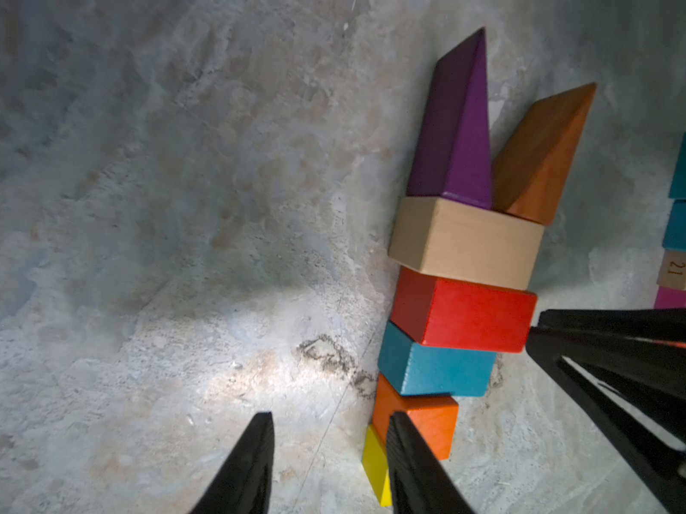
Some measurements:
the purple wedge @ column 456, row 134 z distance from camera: 4.5 inches.
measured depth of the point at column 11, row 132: 3.6 inches.
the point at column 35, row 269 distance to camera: 4.0 inches.
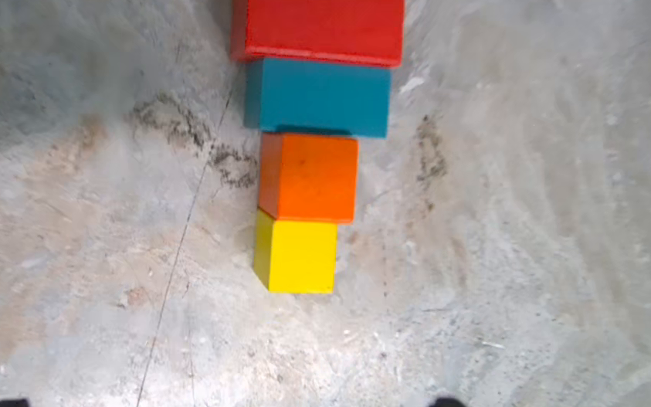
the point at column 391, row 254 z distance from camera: 9.3 inches.
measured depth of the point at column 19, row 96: 6.8 inches.
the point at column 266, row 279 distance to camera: 7.8 inches.
